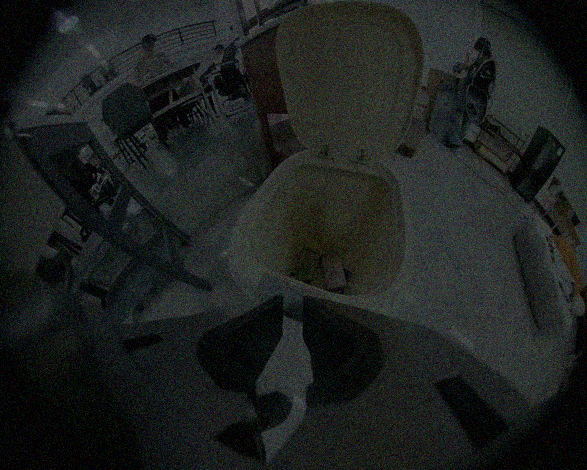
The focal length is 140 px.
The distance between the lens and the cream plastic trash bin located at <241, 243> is 16 cm.
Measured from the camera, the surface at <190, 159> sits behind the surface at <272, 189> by 43 cm.
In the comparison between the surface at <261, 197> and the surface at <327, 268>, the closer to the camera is the surface at <261, 197>.
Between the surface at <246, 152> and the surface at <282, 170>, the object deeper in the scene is the surface at <246, 152>.
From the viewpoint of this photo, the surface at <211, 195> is 71 cm away.
